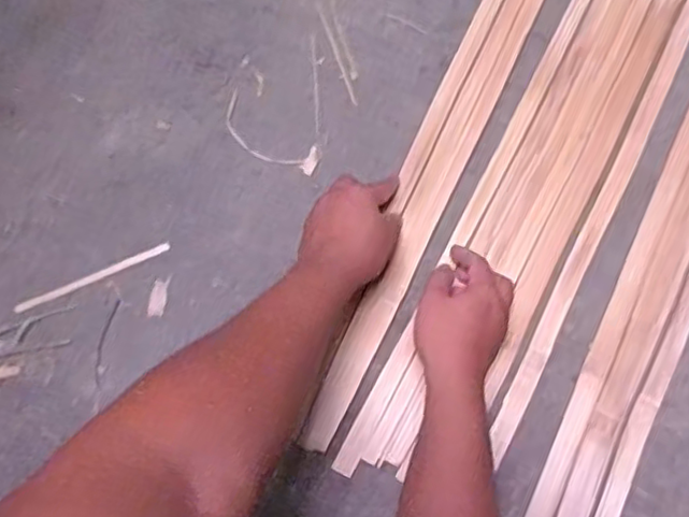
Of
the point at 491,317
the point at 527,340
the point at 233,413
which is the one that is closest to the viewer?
the point at 233,413

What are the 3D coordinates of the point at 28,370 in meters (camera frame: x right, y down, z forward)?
(-0.295, 0.105, 0.688)

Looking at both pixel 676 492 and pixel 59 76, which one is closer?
pixel 676 492

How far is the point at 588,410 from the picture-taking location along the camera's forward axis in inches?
24.92

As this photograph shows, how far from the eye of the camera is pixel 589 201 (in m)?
0.687

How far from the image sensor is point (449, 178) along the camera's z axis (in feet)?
2.306

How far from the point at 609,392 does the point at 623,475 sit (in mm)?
75

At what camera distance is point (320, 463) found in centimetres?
63.9

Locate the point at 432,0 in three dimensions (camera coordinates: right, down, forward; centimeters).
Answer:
(9.8, -28.7, 75.8)

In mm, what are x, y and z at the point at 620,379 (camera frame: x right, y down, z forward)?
(261, 115, 636)

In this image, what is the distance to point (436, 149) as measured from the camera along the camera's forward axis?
712mm

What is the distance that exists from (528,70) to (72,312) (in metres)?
0.522

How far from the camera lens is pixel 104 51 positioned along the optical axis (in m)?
0.764

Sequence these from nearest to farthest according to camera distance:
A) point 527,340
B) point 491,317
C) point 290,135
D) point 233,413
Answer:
point 233,413 → point 491,317 → point 527,340 → point 290,135

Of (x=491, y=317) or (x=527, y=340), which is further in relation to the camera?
(x=527, y=340)

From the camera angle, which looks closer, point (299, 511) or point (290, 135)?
point (299, 511)

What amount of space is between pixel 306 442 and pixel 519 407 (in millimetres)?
199

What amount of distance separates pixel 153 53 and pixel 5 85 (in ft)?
0.510

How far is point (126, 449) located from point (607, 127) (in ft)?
1.879

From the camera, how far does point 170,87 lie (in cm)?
74.4

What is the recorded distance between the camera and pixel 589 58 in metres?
0.721

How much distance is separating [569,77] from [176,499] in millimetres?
583

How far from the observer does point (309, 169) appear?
0.720 m
